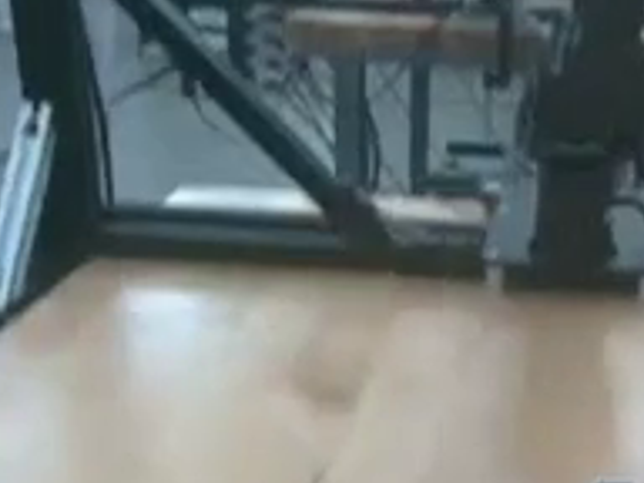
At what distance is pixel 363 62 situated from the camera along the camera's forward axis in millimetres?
1867

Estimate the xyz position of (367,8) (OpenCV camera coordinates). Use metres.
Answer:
(0.084, -0.381, 1.879)

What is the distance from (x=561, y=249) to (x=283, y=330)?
200 millimetres

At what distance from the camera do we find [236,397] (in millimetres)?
613

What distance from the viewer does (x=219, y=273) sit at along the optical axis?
2.628 ft

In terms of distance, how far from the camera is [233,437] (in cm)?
56.7

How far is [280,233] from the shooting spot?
81.2 centimetres

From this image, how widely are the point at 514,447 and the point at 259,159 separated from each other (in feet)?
1.203

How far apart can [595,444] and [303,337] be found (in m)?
0.210

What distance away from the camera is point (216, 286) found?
0.772 m

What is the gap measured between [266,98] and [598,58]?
0.243m

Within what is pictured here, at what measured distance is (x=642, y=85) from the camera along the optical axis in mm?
691

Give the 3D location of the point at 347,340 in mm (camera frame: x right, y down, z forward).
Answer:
(17, 61, 679)

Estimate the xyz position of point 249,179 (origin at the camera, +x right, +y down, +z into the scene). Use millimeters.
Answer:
(-49, -44, 850)

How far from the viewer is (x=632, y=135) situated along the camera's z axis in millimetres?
709

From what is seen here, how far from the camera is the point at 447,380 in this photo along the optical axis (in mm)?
622
